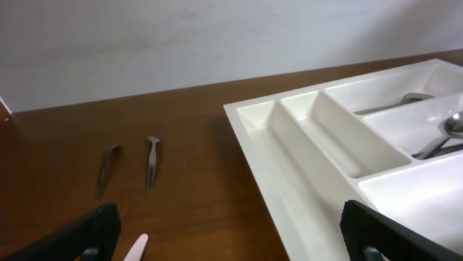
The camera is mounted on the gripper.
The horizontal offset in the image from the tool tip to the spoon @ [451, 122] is 33.0 cm to the right.
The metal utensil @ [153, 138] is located 36.6 cm from the end effector's fingertips.
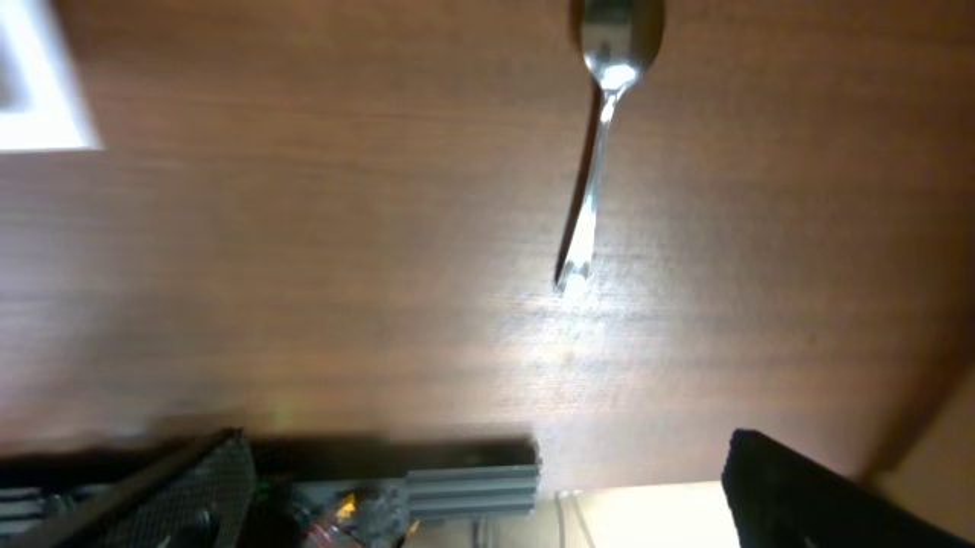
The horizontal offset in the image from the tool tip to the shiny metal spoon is 6.5 cm to the right.
